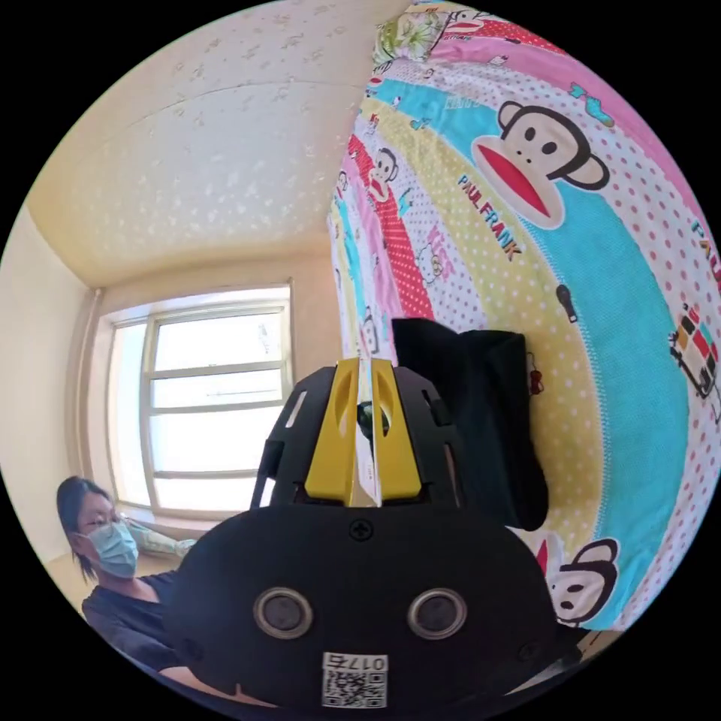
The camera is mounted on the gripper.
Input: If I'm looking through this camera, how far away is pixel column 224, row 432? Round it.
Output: 56 in
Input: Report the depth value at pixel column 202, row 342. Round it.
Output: 60 in
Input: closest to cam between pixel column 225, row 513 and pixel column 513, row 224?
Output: pixel column 513, row 224
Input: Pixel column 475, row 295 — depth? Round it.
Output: 11 in
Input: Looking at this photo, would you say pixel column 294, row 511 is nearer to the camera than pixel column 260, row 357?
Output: yes
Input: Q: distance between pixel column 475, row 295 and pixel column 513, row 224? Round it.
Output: 5 in
